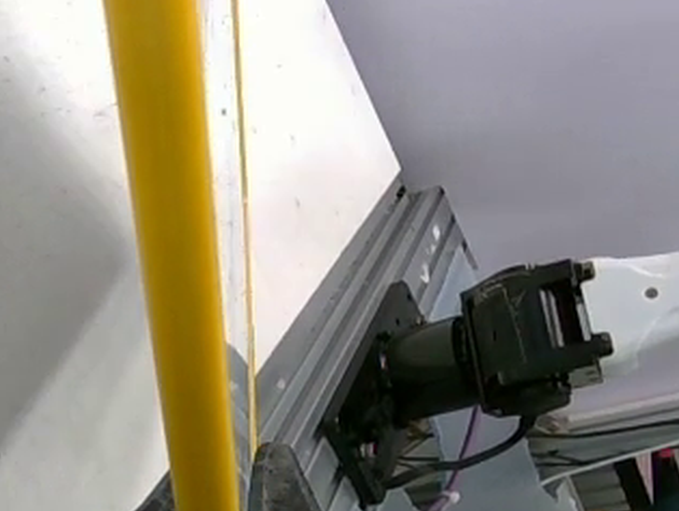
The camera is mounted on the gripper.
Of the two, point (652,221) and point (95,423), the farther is point (652,221).
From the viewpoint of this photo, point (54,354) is 32.6 centimetres away.
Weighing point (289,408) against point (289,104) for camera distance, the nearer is point (289,408).
